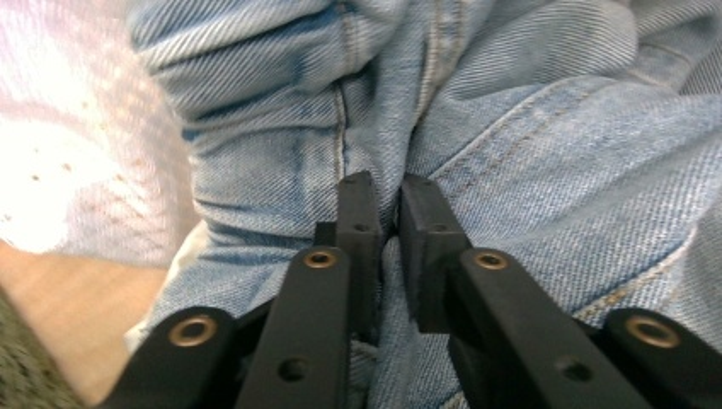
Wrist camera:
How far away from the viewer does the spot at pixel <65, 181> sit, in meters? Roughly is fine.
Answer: 0.14 meters.
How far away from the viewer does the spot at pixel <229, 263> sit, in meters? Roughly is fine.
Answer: 0.10 meters.
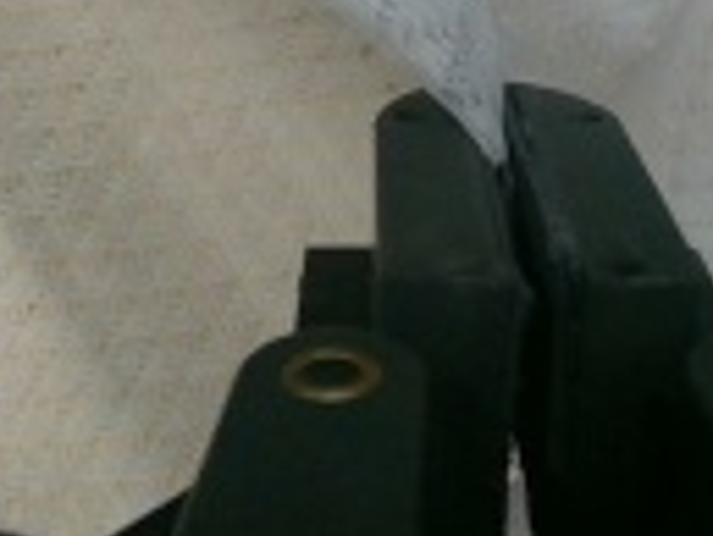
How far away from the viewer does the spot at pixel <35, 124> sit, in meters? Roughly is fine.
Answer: 0.17 meters.
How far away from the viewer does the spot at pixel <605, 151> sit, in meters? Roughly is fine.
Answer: 0.09 meters.
